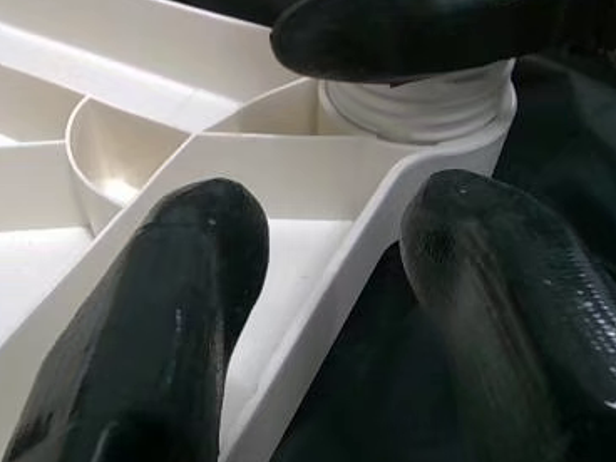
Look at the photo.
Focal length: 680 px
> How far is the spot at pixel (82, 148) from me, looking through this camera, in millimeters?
Estimated at 172mm.
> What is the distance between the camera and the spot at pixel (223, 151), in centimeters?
I'd say 16.5cm.
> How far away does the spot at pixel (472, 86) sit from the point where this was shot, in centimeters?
Its depth is about 15.0cm.
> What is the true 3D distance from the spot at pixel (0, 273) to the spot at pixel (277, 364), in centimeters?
Somewhere around 8.6cm.
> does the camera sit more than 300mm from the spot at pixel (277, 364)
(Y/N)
N
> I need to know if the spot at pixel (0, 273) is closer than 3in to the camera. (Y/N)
N
